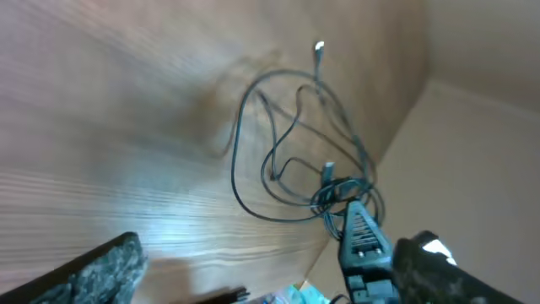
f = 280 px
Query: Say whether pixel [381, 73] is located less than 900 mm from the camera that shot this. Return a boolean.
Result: true
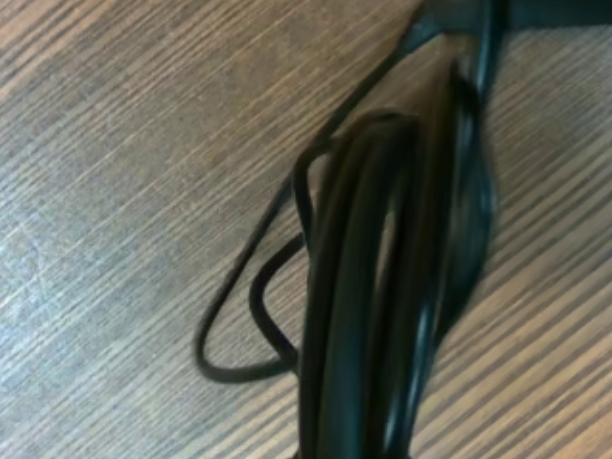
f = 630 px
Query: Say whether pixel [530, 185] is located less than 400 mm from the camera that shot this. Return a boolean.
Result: true
